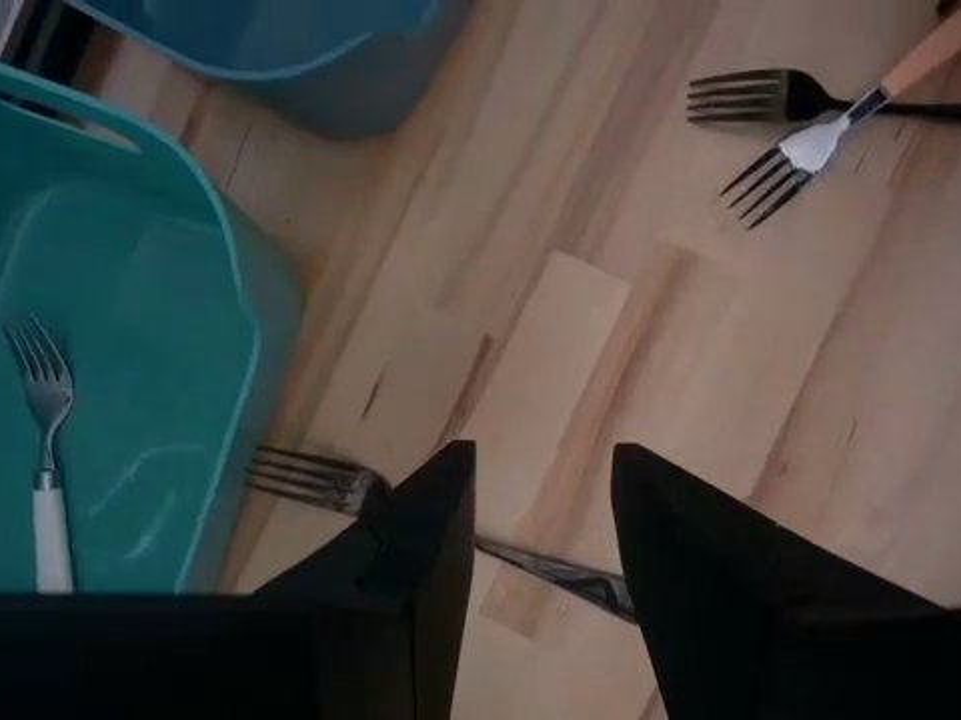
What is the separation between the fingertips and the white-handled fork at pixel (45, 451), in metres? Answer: Straight-line range from the fingertips to the white-handled fork at pixel (45, 451): 0.307 m.
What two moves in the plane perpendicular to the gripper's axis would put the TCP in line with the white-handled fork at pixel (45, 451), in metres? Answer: To center the white-handled fork at pixel (45, 451) on the tool axis, the gripper moves 0.230 m to the left and 0.090 m down.
